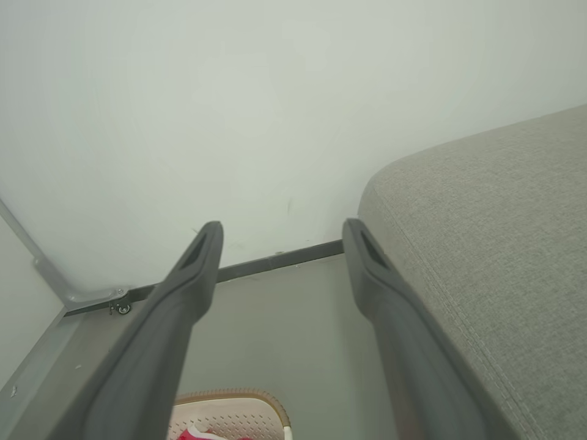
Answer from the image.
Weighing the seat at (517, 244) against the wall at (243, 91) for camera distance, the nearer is the seat.
